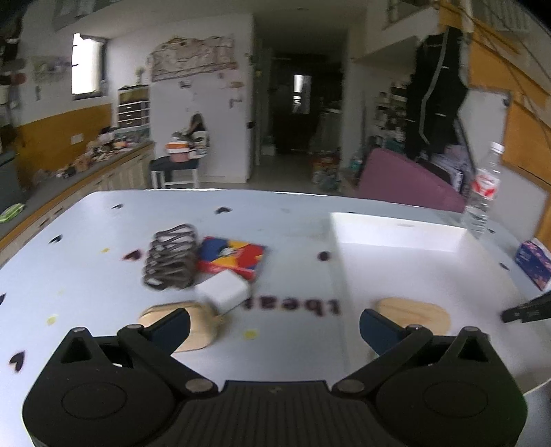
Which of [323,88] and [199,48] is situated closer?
[199,48]

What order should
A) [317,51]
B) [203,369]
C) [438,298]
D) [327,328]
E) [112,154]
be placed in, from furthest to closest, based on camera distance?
[317,51] → [112,154] → [438,298] → [327,328] → [203,369]

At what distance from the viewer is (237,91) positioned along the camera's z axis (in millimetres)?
2183

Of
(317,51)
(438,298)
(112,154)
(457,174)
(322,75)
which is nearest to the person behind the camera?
(438,298)

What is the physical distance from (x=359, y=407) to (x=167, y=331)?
0.087 meters

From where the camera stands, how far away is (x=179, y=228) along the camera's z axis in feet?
1.000

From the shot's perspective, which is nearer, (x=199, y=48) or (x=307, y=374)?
(x=307, y=374)

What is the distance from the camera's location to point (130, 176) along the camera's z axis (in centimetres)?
205.5

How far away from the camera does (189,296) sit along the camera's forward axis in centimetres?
27.8

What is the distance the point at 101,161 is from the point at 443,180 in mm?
2308

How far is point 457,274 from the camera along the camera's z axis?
0.332 meters

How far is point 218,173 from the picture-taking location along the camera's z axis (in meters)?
2.648

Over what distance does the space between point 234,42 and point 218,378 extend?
2763 mm

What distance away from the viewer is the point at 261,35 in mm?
2408

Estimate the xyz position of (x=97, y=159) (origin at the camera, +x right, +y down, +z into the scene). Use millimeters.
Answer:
(-1522, -782, 1710)

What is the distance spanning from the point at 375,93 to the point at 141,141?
2.428m

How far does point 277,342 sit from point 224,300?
6.7 centimetres

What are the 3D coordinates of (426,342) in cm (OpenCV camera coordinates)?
(5.4, 3.3, 7.7)

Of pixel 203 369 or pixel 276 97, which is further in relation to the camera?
pixel 276 97

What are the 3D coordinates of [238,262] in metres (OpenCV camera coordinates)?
(-0.045, 0.014, 0.307)

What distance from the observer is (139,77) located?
2000 millimetres

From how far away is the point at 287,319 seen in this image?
10.27 inches

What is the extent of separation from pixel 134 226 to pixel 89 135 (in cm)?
247.5
